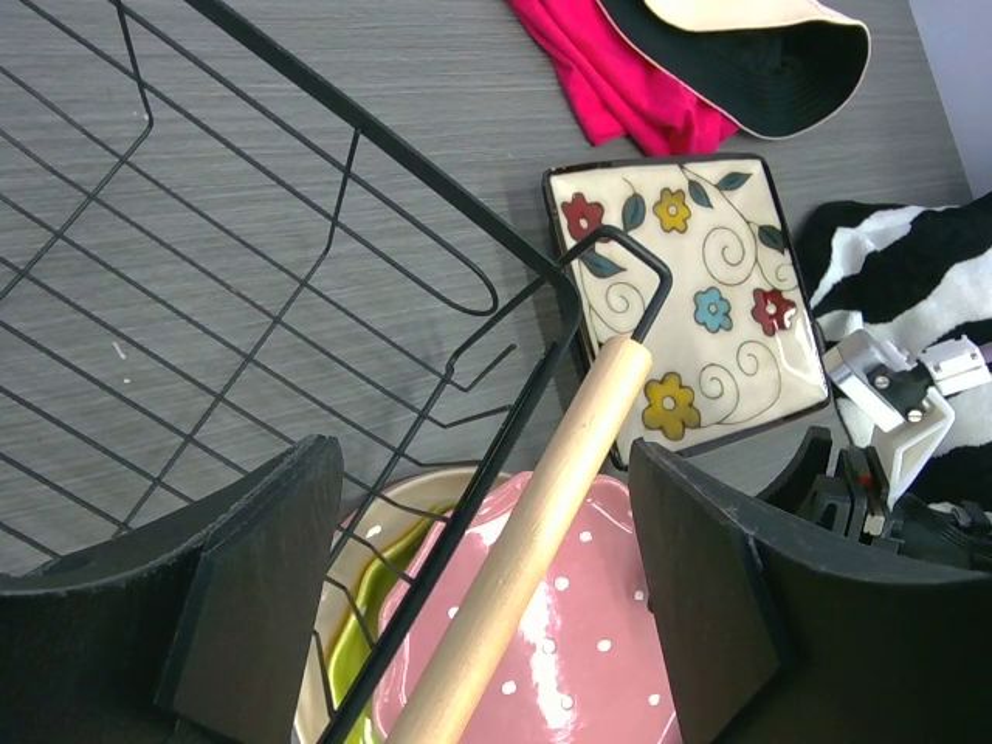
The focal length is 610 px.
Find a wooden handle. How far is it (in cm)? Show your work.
Position in the image: (459, 670)
Opposite edges: (501, 536), (548, 562)
Size in the image = sqrt((548 - 501)^2 + (562 - 536)^2) = 54 px
Real size: about 1.7 cm
Depth = focal length * real size / size in the image = 610 * 1.7 / 54 = 19.2 cm
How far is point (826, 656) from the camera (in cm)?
6.2
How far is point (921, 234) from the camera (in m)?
0.532
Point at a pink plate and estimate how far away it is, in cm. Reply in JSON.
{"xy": [580, 678], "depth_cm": 33.6}
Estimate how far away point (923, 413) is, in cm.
25.7
